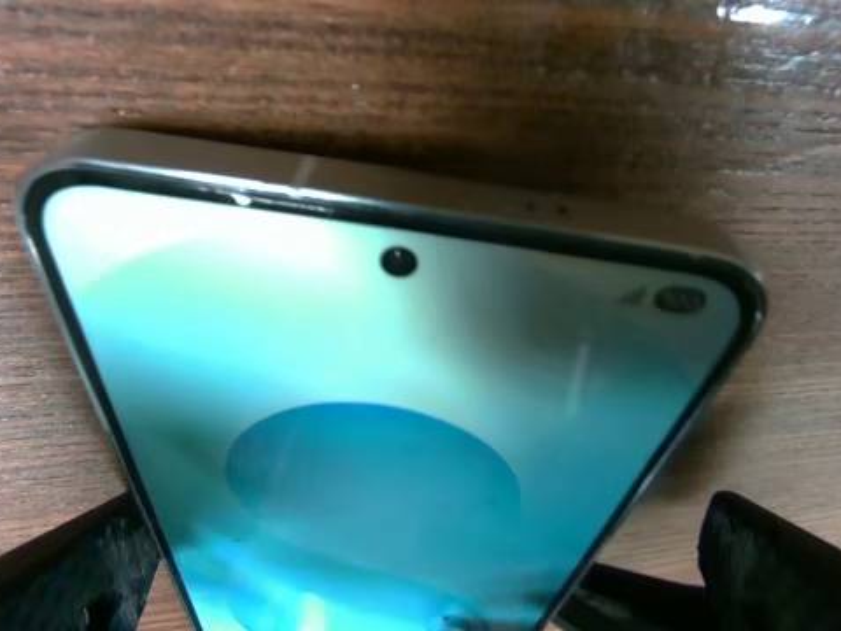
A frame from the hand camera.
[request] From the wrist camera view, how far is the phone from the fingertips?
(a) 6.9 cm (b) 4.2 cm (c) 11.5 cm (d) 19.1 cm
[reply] b
